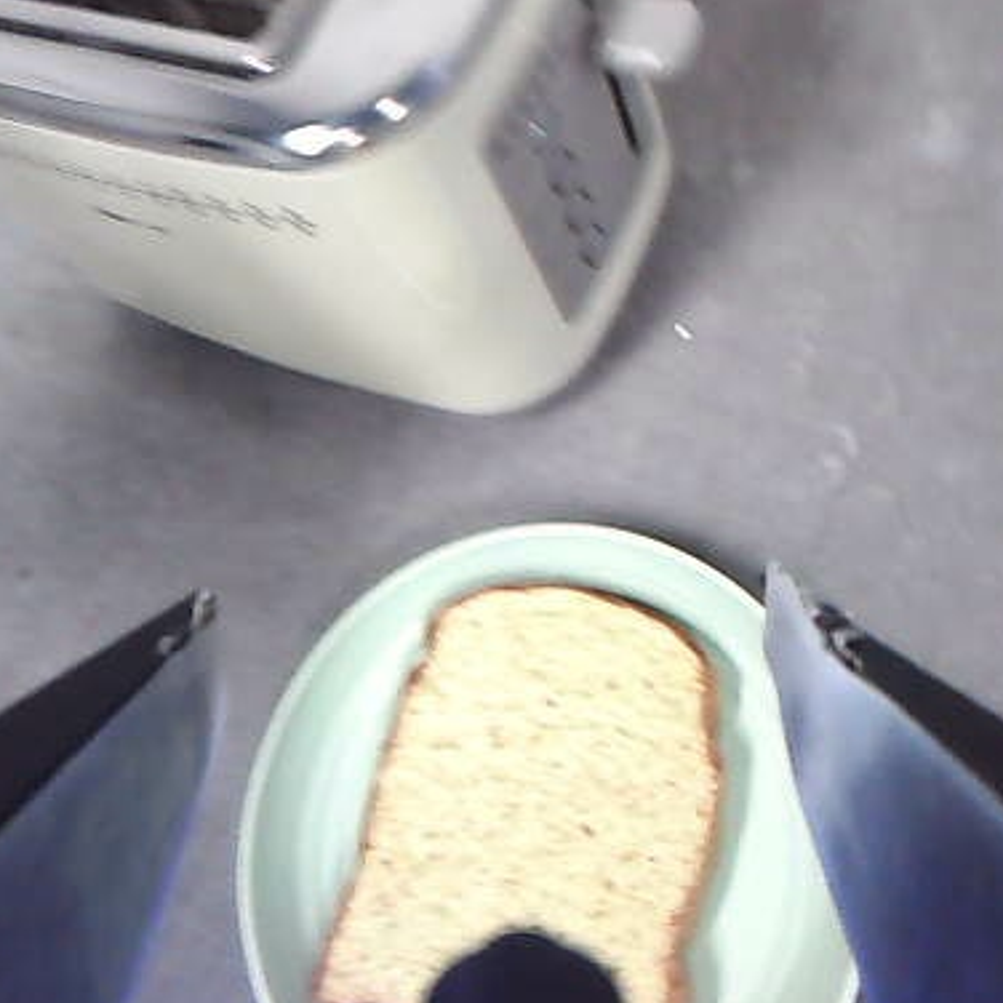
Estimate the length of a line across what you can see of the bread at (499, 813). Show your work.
Physical span ≈ 11.3 cm
Edge pixels: (375, 794), (709, 847)
Span in pixels = √((709 - 375)² + (847 - 794)²) = 338 px
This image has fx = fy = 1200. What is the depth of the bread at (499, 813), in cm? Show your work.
Depth = focal length · physical span / span in pixels = 1200 · 11.3 / 338 = 40.1 cm
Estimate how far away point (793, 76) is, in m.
0.501
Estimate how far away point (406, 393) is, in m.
0.458
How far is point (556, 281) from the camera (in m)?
0.402
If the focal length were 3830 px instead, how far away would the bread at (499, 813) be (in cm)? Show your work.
Depth = focal length · physical span / span in pixels = 3830 · 11.3 / 338 = 128.0 cm
